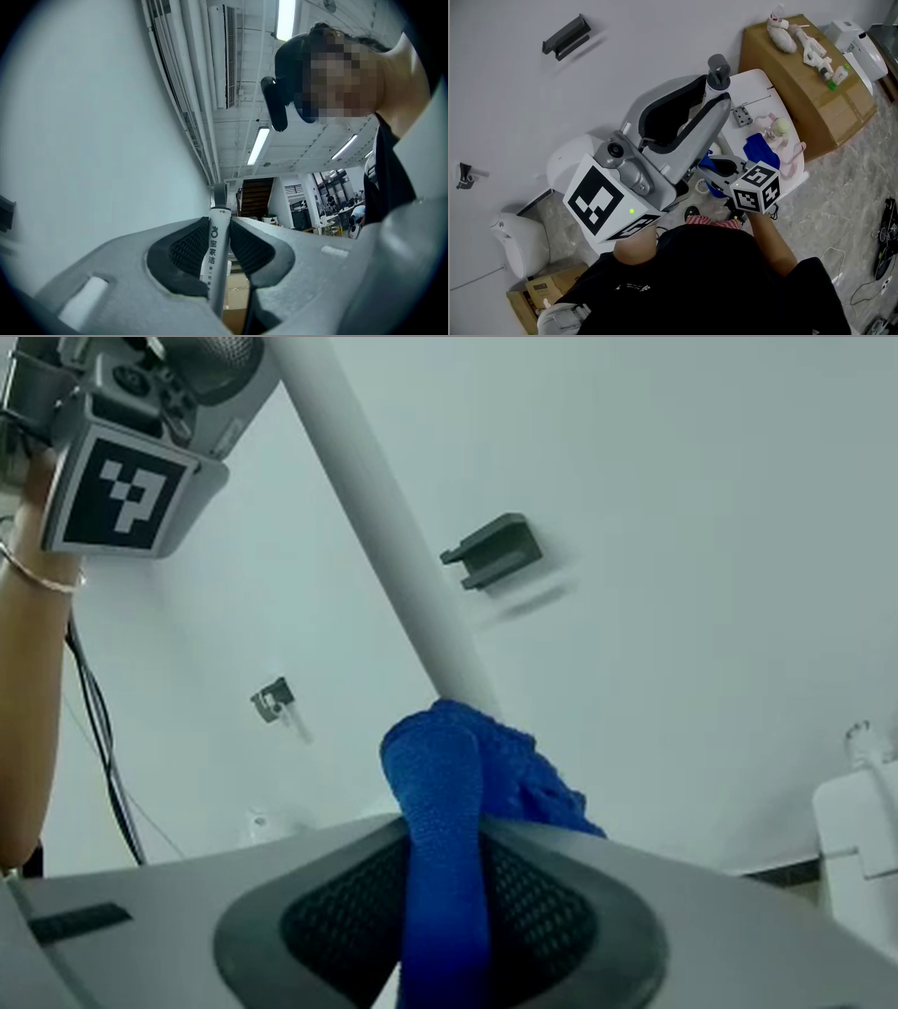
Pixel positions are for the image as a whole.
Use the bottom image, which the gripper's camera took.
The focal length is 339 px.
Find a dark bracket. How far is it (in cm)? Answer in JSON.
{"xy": [499, 554], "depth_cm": 66.2}
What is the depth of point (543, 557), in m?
0.674
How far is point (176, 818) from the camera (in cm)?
167.4
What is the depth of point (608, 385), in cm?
50.0
